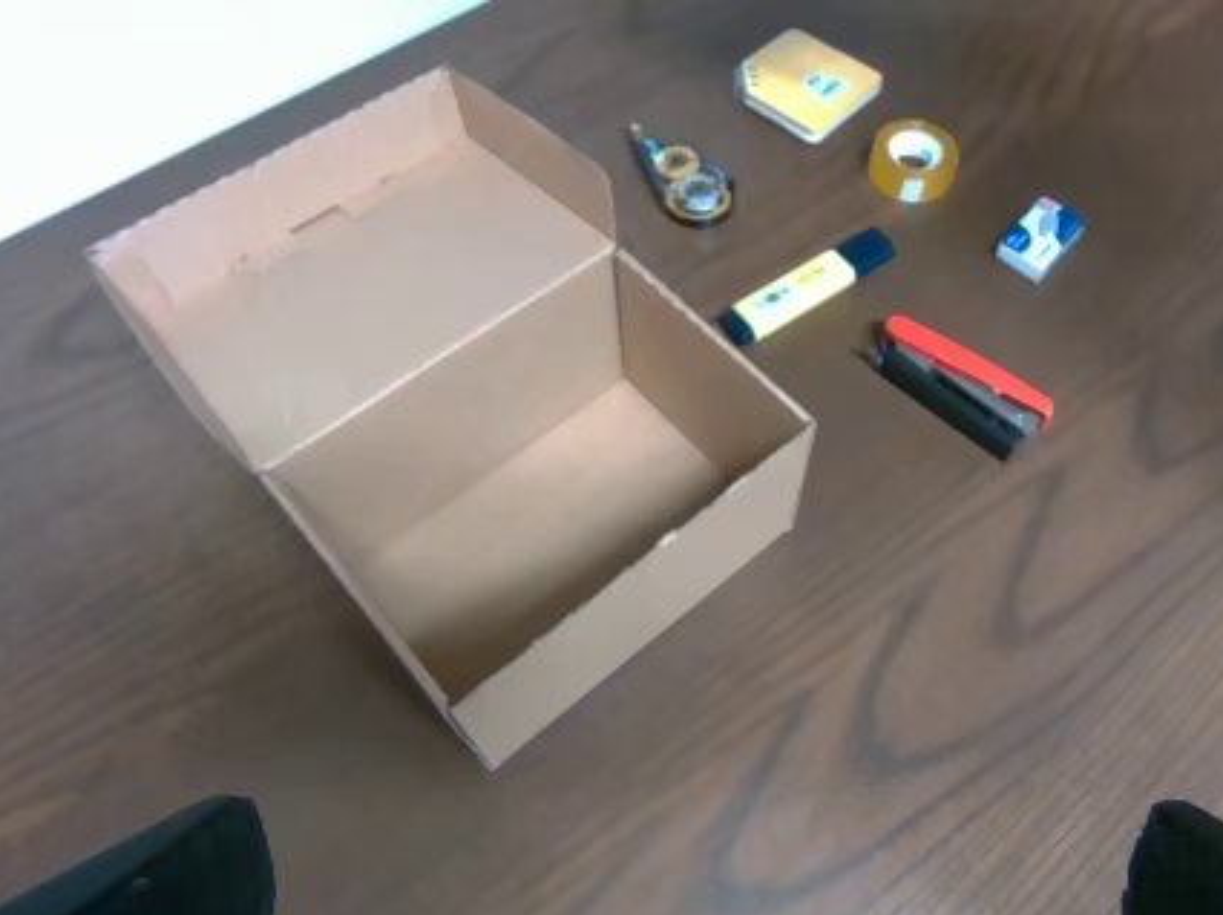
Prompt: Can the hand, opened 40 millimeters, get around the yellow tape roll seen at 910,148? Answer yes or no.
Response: no

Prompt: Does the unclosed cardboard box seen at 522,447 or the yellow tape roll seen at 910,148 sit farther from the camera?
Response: the yellow tape roll

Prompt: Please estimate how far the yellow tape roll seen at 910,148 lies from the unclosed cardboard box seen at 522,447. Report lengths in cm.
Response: 32.5 centimeters

